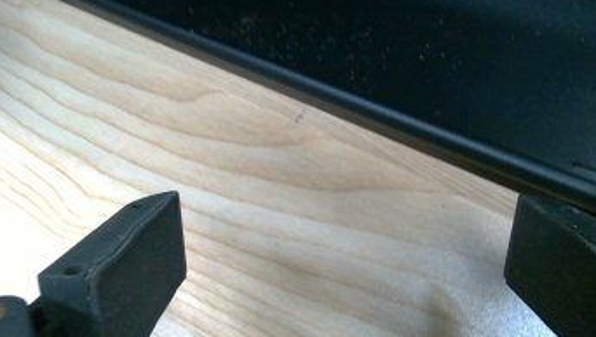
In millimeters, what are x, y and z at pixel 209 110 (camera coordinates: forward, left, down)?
(162, 37, -24)

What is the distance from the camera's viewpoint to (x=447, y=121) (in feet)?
0.45

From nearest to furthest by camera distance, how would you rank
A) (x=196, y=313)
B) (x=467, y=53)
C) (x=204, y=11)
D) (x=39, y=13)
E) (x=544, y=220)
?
(x=544, y=220) → (x=196, y=313) → (x=467, y=53) → (x=204, y=11) → (x=39, y=13)

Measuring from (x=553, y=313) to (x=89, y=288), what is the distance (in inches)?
3.38

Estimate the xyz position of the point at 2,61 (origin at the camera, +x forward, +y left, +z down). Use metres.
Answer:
(0.186, 0.140, -0.050)

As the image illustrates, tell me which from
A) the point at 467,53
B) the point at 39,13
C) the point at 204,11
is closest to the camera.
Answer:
the point at 467,53

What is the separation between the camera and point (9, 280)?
0.13 m

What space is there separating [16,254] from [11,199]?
2.3 cm

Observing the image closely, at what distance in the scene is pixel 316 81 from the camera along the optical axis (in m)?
0.15

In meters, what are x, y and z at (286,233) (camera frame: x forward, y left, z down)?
(0.133, 0.004, 0.023)

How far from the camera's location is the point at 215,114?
0.16 metres

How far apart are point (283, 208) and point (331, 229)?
0.76 inches

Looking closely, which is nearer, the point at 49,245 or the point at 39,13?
the point at 49,245

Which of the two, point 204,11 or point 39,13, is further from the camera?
point 39,13

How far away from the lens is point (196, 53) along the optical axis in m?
0.17

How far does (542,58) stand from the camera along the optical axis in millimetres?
151

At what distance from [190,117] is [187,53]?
3.7cm

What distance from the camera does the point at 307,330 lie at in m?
0.12

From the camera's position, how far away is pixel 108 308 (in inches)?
2.45

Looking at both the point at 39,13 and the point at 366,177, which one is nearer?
the point at 366,177

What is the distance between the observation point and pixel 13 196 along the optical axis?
0.15 m

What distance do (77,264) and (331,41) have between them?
135mm

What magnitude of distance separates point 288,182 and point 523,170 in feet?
0.27
